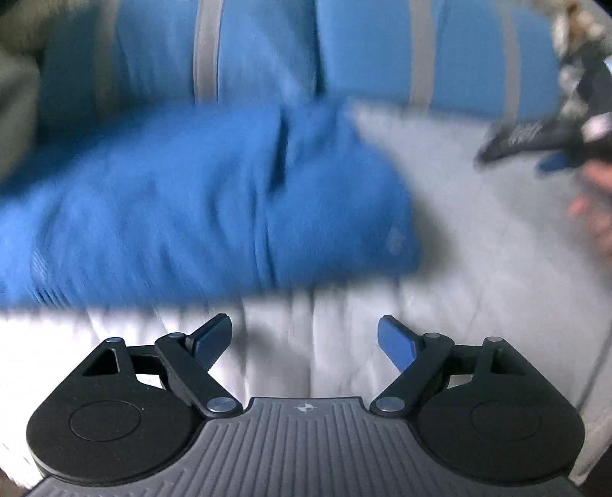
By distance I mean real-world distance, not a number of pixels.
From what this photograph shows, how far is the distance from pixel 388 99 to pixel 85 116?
572mm

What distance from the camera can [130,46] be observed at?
12.76 inches

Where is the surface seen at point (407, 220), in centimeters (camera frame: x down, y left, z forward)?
(-1.9, -5.5, 14.5)

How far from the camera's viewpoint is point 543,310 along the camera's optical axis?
13.4cm

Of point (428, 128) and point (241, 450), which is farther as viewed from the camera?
point (428, 128)

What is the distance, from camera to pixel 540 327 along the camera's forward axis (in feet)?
0.413

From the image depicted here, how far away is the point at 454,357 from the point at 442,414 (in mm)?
36

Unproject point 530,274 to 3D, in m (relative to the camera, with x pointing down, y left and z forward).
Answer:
(0.014, -0.162, 0.157)

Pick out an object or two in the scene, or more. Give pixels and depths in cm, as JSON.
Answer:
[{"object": "grey quilted cover", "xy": [477, 237], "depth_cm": 18.8}]

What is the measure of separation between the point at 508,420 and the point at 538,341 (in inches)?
4.70

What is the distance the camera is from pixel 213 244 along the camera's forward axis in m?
0.135

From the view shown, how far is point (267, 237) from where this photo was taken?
0.446 feet

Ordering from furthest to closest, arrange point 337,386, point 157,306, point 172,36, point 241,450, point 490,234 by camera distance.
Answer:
point 172,36, point 490,234, point 157,306, point 337,386, point 241,450

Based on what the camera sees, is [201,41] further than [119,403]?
Yes

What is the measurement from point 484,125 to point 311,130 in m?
0.376

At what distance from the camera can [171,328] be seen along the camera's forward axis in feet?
0.457

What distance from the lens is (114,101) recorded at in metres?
0.376

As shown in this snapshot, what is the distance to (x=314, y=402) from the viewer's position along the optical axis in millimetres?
63
